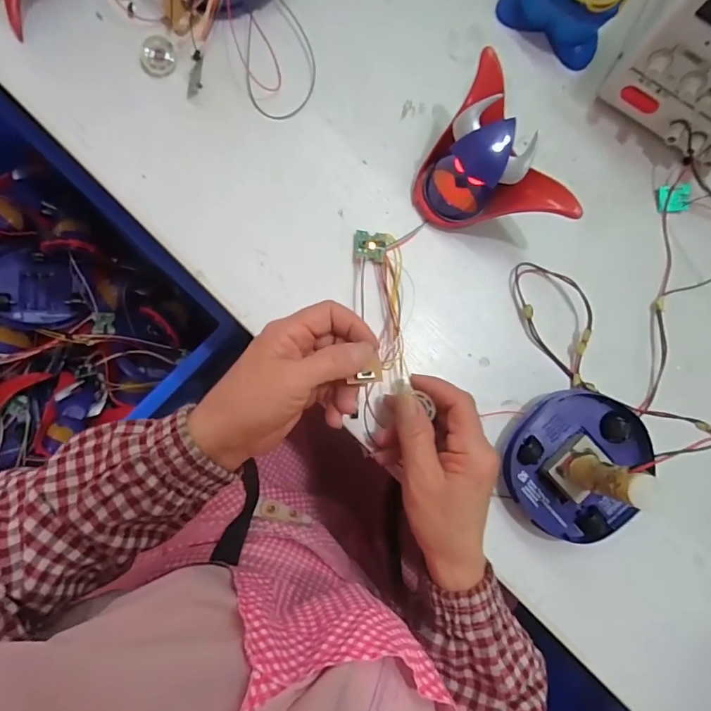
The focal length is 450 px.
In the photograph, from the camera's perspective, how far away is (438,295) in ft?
1.217

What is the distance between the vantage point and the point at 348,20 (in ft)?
1.244

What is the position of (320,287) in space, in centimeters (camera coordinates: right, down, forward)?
(-2.8, -5.4, 35.7)

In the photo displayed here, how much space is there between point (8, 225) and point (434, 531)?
575 mm

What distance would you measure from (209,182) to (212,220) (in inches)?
1.23

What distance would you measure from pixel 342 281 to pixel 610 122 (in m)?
0.281

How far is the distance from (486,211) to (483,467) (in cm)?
19.8

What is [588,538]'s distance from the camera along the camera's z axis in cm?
33.8

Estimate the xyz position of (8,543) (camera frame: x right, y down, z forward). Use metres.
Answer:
(-0.195, 0.106, 0.253)

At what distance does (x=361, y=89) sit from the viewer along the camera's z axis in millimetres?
376

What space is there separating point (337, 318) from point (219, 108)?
20.9 cm

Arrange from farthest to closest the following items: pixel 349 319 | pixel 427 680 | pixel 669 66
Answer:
pixel 669 66 > pixel 349 319 > pixel 427 680

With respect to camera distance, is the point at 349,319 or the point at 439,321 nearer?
the point at 349,319

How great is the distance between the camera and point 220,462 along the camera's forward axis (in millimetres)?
279

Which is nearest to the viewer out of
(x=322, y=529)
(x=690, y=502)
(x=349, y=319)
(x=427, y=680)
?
(x=427, y=680)

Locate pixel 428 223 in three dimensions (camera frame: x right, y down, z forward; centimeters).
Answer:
(6.0, -11.0, 37.3)

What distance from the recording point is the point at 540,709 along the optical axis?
0.298 m

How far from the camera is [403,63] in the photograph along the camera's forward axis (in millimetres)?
383

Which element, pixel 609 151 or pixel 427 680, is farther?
pixel 609 151

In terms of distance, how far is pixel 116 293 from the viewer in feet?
1.855

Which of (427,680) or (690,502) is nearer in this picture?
(427,680)

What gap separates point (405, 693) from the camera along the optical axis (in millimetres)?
227

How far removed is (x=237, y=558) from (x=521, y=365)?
0.931ft
